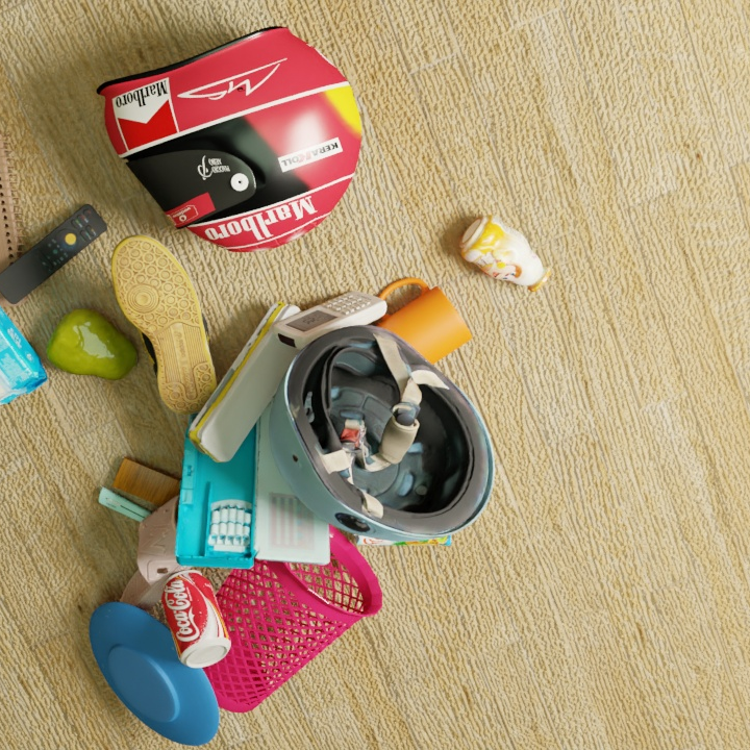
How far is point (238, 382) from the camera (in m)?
1.123
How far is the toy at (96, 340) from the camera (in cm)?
118.7
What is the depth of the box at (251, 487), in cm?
115.3
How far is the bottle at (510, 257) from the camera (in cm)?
114.7
